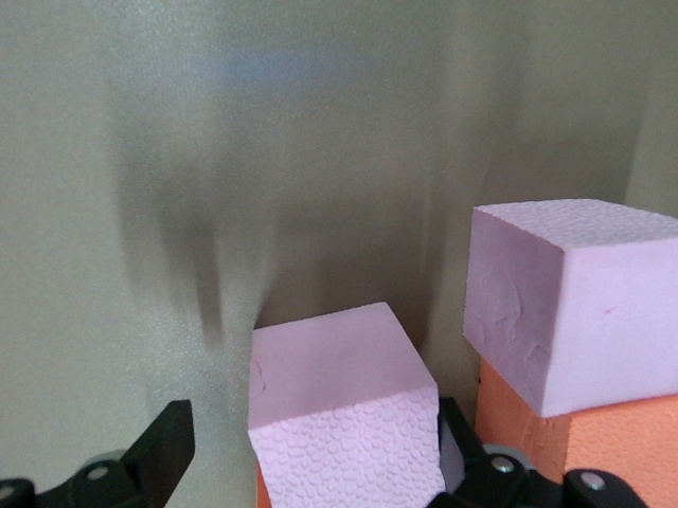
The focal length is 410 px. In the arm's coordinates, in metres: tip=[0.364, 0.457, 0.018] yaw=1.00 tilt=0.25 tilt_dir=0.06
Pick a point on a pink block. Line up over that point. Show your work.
Pink block: at (570, 314)
Where the gripper would land: (314, 404)
Gap right in the picture ≈ 0.081 m
Gap up in the picture ≈ 0.048 m
Picture right, in the arm's axes = (cos(yaw), sin(yaw)) = (cos(1.00), sin(1.00)) = (0.540, 0.841)
Picture up, in the arm's axes = (-sin(yaw), cos(yaw)) = (-0.841, 0.540)
Move = gap right × picture right + gap up × picture up = 0.081 × (0.540, 0.841) + 0.048 × (-0.841, 0.540) = (0.003, 0.094) m
Goal = tip + move = (0.364, 0.457) + (0.003, 0.094) = (0.367, 0.551) m
Length of the move = √(0.003² + 0.094²) = 0.094 m
Lined up before moving (within 0.02 m)? 0.094 ≥ 0.02, so no
